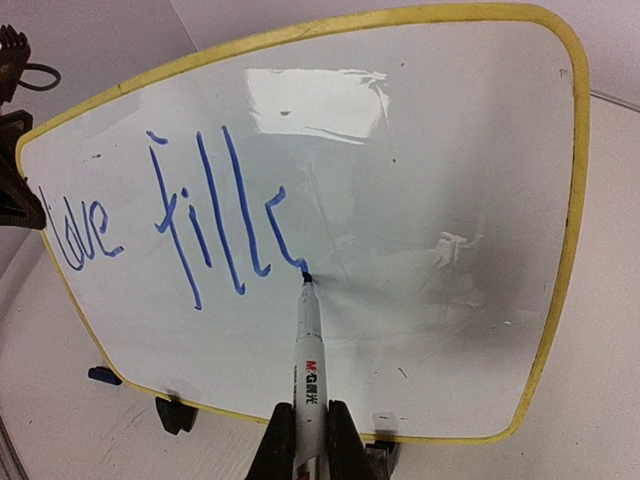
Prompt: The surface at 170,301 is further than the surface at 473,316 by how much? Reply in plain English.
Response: I'd say 4.4 cm.

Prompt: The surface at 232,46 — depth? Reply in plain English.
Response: 10.4 cm.

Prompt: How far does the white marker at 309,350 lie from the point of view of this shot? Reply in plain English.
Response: The white marker at 309,350 sits about 10.7 cm away.

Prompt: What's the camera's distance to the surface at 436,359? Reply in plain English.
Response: Depth: 14.1 cm.

